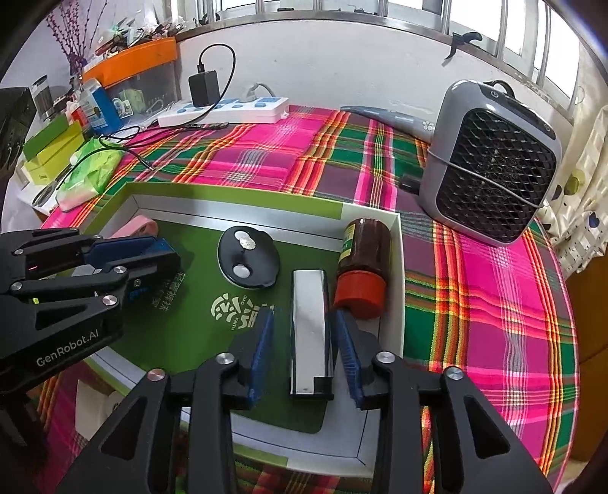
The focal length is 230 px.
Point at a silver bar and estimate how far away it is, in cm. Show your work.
Location: (311, 338)
Endpoints: (291, 334), (330, 334)
Size in the image = 330 - 291 = 39 px
Real size ≈ 2.1 cm
Depth = focal length * real size / size in the image = 230 * 2.1 / 39 = 12.4 cm
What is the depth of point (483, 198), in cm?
14.0
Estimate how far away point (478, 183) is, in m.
0.135
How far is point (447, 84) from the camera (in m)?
0.328
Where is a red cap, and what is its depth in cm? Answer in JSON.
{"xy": [360, 290], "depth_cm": 11.5}
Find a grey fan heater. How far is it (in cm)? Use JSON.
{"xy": [493, 158], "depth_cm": 11.5}
